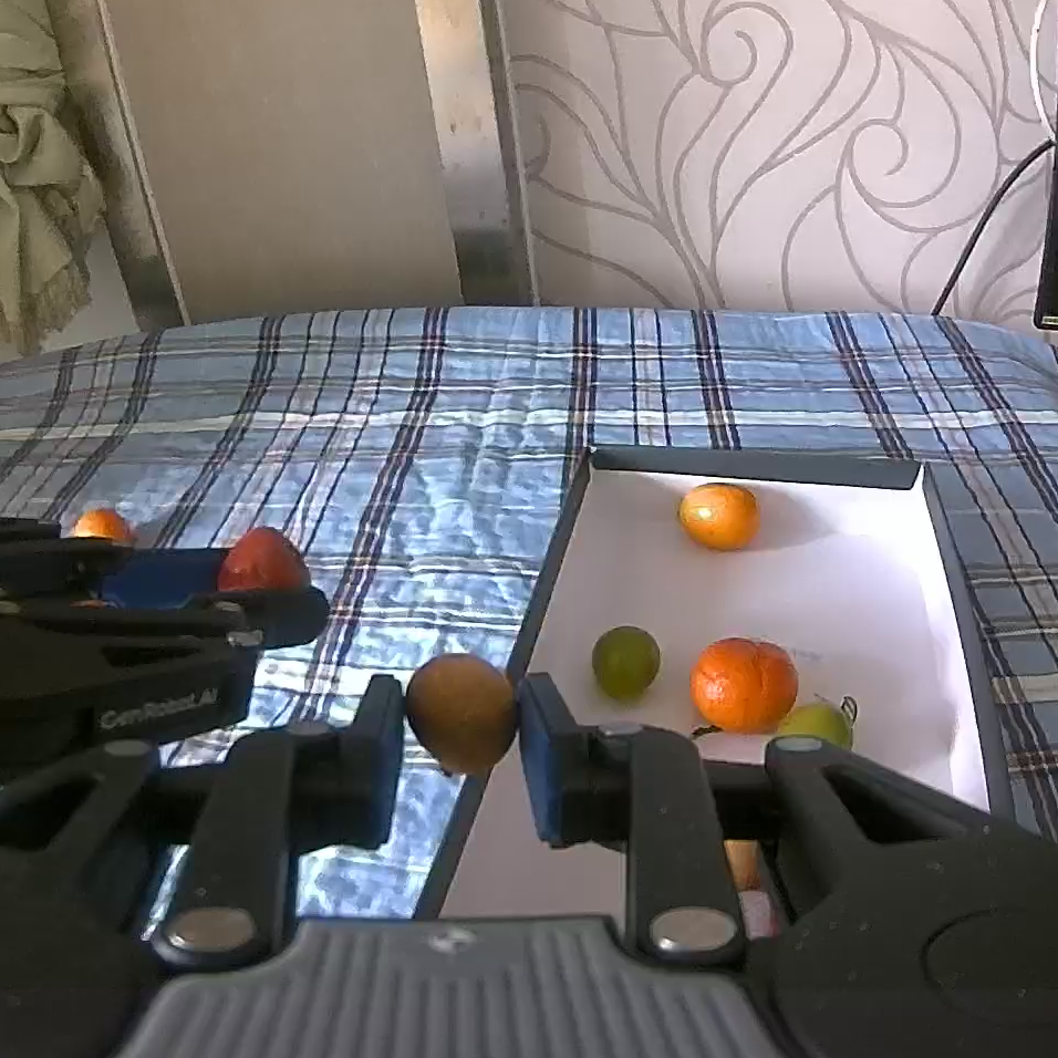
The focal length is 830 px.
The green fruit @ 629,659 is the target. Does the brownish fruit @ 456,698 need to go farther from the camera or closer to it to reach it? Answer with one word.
Farther.
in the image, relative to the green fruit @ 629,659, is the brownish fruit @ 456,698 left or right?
Left.
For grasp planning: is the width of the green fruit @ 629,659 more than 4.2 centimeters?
Nope.
